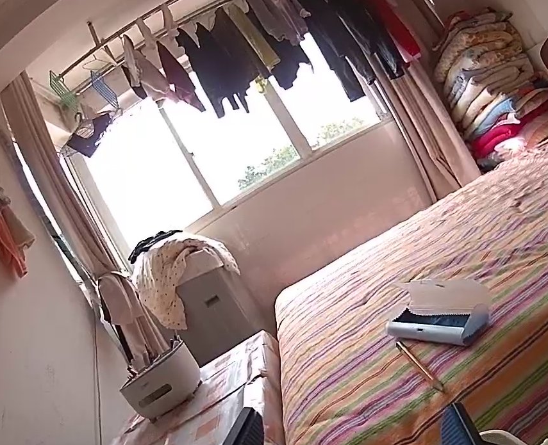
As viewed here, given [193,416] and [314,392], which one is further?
[193,416]

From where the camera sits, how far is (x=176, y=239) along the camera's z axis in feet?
7.744

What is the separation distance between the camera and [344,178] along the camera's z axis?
9.659 ft

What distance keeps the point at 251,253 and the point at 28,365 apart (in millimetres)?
1940

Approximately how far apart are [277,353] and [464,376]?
70.7cm

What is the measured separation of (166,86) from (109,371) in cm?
166.5

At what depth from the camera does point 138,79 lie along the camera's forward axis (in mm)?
2298

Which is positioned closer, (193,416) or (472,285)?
(472,285)

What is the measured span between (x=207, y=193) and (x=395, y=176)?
141.4 centimetres

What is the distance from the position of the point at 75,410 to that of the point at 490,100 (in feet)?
8.945

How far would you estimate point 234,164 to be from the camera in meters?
2.980

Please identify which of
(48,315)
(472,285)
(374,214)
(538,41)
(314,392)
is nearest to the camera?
(472,285)

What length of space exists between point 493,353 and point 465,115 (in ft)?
8.707

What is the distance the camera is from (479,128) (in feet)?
8.011

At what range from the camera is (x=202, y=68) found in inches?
94.36

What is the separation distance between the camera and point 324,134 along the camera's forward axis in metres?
3.024

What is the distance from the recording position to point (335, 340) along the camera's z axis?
649 mm

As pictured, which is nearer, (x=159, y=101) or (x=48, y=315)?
(x=48, y=315)

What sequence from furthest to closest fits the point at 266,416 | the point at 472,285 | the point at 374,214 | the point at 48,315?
the point at 374,214, the point at 48,315, the point at 266,416, the point at 472,285

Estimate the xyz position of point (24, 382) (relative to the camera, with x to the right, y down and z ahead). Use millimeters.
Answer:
(-844, 443, 1021)

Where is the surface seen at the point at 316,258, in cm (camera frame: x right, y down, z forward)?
(31.2, 27.0, 290.0)

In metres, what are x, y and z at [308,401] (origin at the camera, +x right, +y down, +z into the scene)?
(0.041, 0.235, 0.480)

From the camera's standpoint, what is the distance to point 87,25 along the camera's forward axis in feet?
7.107
